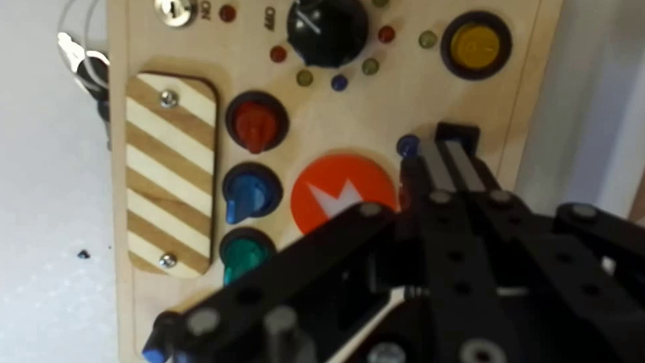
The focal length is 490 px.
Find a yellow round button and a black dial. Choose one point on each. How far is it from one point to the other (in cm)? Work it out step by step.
Yellow round button: pixel (476, 45), depth ~ 16.1 cm
Black dial: pixel (327, 25), depth ~ 15.4 cm
Difference across the image ~ 4.9 cm
Depth difference = 16.1 - 15.4 = 0.7 cm
Total distance = sqrt(difference across the image**2 + depth difference**2) = sqrt(4.9**2 + 0.7**2) = 4.9 cm
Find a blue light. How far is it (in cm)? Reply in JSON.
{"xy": [409, 146], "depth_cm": 17.5}
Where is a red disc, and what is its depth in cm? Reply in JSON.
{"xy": [337, 193], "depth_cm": 18.1}
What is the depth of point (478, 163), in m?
0.153
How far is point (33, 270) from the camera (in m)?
0.242
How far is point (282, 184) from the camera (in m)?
0.184
